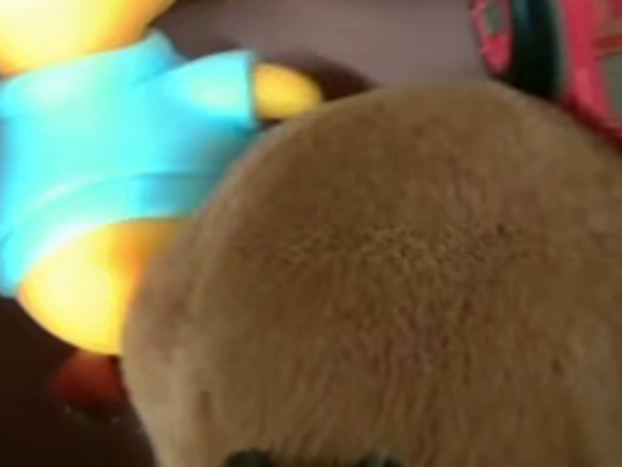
The spot at (1, 61) lies at roughly 14.9 centimeters from the camera.
The real-world distance between the spot at (1, 61) and the spot at (38, 3) is approximately 1.5 centimeters.
Seen from the camera, the spot at (174, 182) lies at a depth of 14.9 centimeters.
The distance between the lens and the spot at (290, 452) is 9.8 centimeters.
